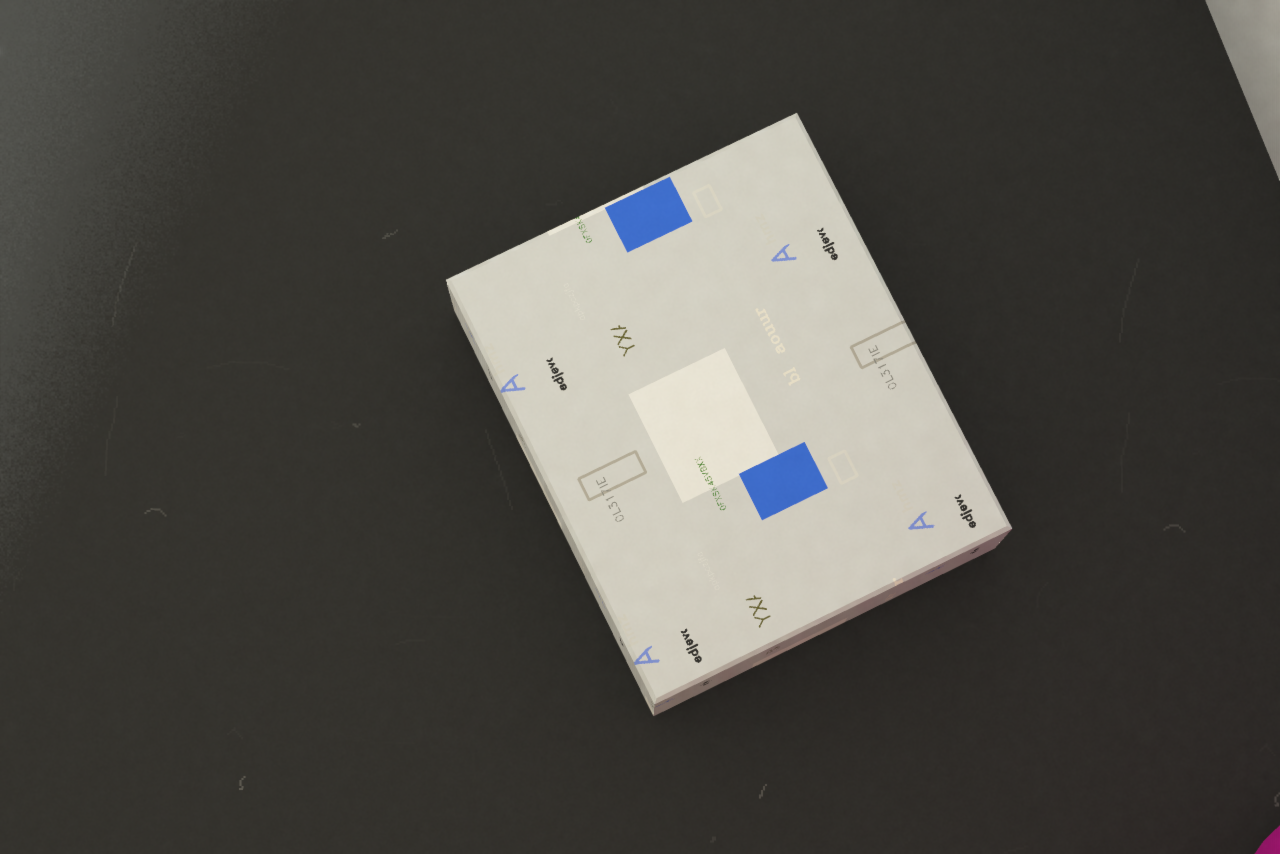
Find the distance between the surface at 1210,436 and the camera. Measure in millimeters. 561 mm
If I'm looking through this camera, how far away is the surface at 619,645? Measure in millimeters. 550 mm
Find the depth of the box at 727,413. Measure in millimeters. 533 mm
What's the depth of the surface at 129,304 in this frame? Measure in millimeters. 565 mm
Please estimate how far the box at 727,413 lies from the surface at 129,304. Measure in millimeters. 119 mm
